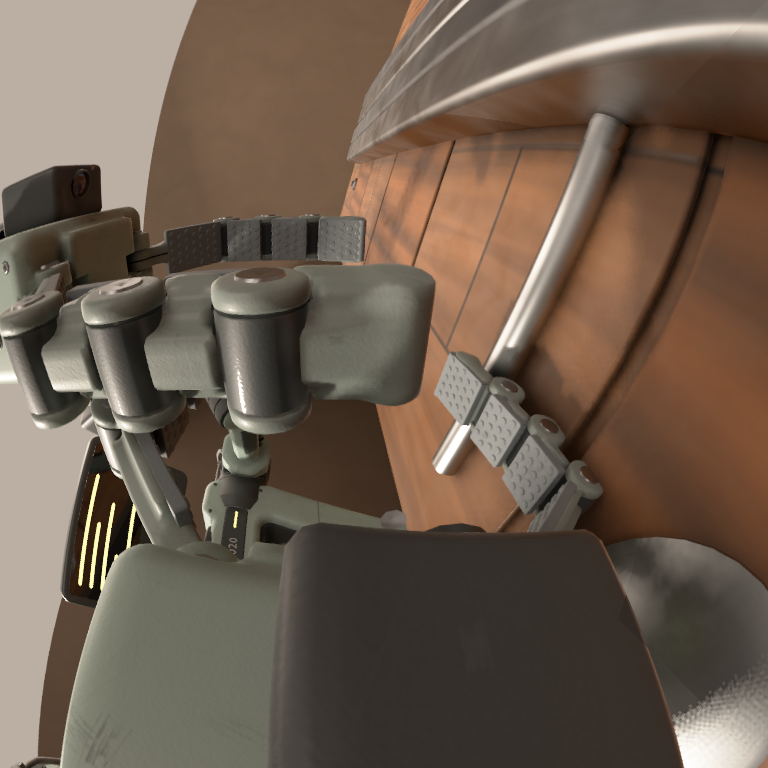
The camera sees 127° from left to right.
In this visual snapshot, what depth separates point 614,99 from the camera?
0.067m

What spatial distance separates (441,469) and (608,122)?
175 mm

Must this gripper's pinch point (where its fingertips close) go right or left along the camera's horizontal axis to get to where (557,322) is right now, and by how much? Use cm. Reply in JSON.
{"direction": "right", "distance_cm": 7.7}

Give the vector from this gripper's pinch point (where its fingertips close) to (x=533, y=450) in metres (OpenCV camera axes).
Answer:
(0.059, 0.036, -0.045)

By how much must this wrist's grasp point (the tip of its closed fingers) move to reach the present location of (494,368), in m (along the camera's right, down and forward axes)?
(0.057, 0.008, -0.007)

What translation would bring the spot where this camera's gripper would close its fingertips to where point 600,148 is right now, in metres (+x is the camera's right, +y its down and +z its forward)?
(0.087, -0.069, -0.063)

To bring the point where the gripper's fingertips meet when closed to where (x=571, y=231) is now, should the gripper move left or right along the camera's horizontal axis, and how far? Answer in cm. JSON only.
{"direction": "right", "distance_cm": 7.8}

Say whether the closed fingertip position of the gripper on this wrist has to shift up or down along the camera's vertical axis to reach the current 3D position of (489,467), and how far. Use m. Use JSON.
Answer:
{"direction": "down", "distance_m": 0.053}

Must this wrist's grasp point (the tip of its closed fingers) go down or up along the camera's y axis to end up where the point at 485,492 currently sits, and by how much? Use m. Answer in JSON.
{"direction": "down", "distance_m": 0.065}

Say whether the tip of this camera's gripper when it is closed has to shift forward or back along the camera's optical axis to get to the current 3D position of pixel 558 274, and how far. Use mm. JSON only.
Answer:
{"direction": "back", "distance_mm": 35}

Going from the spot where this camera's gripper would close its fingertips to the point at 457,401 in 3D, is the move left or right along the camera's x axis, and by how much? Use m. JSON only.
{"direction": "right", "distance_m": 0.041}

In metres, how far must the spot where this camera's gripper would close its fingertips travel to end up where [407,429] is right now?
0.119

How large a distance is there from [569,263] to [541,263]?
0.011 metres

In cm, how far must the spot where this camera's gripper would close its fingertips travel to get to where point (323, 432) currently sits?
259.8

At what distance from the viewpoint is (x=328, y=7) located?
142.7 centimetres

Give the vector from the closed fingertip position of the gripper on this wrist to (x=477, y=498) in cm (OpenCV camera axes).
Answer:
(5.5, 6.9, 0.7)

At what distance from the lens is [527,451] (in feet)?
0.351

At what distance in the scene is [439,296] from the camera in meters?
0.231

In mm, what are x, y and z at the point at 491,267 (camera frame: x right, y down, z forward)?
(57, -62, 171)
